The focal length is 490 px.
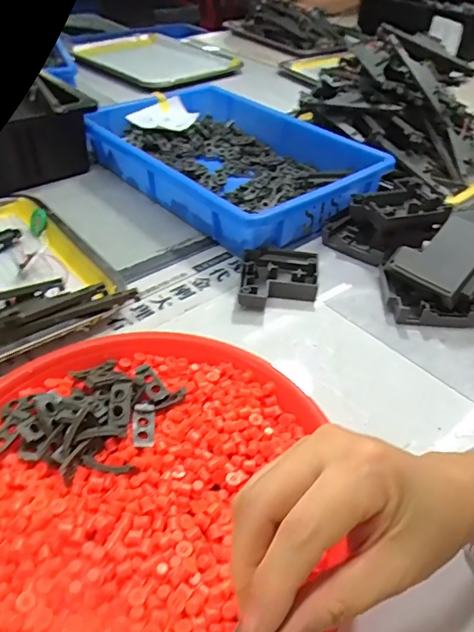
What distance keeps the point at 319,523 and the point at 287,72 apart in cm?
103.7

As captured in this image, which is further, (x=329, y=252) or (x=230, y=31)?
(x=230, y=31)

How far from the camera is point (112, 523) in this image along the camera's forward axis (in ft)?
0.886

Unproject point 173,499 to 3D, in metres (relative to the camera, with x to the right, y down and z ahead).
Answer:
(-0.038, 0.109, 0.289)

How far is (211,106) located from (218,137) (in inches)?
3.05

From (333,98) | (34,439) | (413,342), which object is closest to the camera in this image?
(34,439)

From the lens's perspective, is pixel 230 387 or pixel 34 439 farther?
pixel 230 387

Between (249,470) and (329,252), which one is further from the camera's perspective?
(329,252)

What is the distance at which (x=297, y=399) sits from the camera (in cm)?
34.1

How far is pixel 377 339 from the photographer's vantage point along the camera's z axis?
0.432 meters

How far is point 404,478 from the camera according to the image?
185 mm

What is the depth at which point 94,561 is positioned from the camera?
25.6 centimetres

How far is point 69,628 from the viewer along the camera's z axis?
234mm

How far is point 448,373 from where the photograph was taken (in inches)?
15.97

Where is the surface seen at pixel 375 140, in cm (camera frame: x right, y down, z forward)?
(18.0, -22.9, 63.3)

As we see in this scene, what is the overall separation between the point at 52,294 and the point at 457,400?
1.156ft

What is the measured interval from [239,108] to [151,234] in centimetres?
30.9

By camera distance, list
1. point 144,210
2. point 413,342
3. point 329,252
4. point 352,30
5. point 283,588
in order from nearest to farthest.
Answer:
point 283,588 → point 413,342 → point 329,252 → point 144,210 → point 352,30

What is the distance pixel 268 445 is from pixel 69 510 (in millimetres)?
125

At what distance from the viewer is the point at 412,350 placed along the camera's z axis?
422 mm

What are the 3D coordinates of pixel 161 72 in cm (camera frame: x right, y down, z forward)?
(-17.5, -56.5, 112.9)

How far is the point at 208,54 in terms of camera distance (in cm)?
105.4

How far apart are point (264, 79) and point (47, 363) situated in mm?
899
